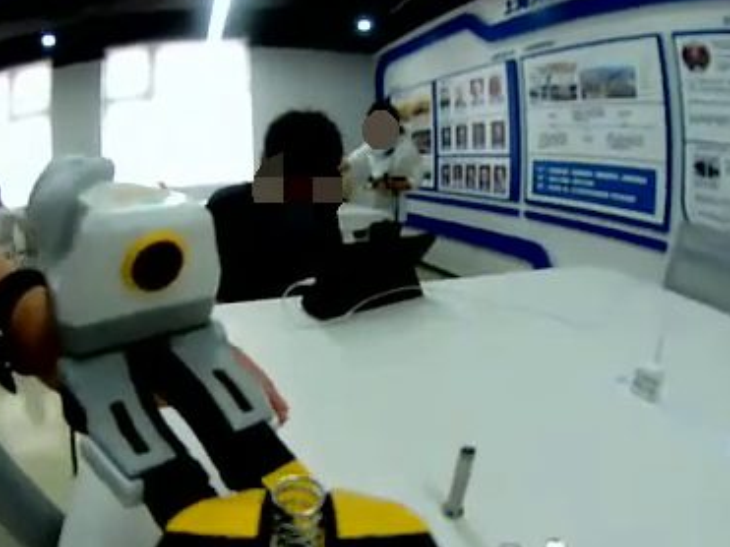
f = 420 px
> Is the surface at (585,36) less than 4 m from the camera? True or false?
true
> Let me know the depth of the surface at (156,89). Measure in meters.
approx. 3.82 m
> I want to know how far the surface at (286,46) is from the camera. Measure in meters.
approx. 4.29 m
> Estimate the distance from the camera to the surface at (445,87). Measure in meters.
approx. 3.45 m
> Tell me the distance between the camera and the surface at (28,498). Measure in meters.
approx. 0.18 m
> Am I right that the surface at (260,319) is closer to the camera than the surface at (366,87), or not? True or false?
true
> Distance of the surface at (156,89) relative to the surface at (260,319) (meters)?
approx. 4.36 m
